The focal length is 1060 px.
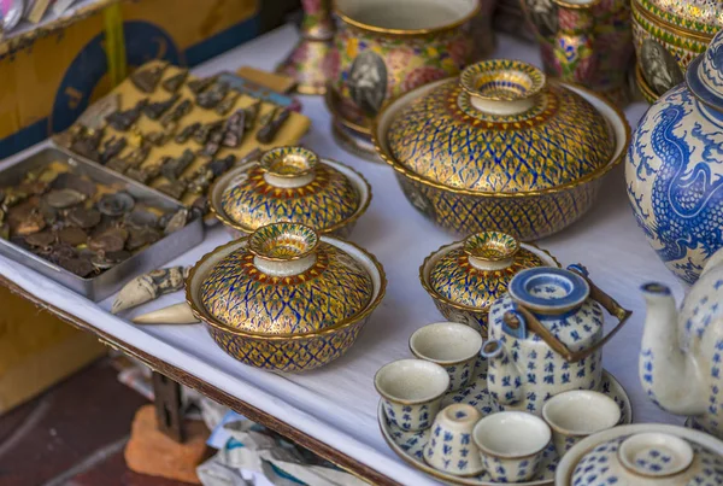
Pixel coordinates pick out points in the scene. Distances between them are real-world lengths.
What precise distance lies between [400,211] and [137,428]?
64 centimetres

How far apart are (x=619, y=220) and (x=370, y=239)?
370mm

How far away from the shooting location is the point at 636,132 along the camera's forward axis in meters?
1.27

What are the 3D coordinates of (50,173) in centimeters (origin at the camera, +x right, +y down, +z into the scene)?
(-50, -11, 171)

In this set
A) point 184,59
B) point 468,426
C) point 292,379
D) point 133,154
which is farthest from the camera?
point 184,59

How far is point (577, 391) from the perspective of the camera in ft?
3.59

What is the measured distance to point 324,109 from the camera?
1.90 m

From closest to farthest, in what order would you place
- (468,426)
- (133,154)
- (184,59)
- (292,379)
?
(468,426) → (292,379) → (133,154) → (184,59)

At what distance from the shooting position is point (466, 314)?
1.25 m

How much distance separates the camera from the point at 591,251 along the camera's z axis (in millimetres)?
1489

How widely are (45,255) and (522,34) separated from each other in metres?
1.05

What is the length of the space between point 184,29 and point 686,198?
1.15 metres

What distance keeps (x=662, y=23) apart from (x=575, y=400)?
1.91ft

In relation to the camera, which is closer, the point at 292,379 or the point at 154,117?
the point at 292,379

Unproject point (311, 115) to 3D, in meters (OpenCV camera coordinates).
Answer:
(-0.09, -0.23, 1.88)

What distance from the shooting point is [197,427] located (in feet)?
6.10

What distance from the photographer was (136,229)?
5.11 ft

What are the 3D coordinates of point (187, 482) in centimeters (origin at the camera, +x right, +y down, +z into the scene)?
(-30, 42, 184)

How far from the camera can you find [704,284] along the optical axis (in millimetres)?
1039

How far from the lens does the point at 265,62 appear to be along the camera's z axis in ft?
6.72

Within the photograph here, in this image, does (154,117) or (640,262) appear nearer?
(640,262)

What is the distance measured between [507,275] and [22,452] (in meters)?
1.09
